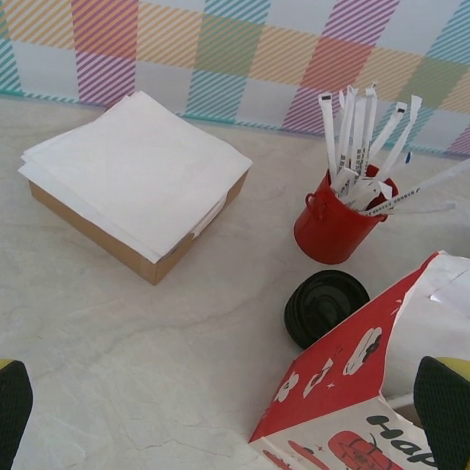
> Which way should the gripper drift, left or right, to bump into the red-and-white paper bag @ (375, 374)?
right
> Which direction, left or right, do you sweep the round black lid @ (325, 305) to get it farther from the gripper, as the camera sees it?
right
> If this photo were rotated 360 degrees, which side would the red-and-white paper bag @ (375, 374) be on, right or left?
right
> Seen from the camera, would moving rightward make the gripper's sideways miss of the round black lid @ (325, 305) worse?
no
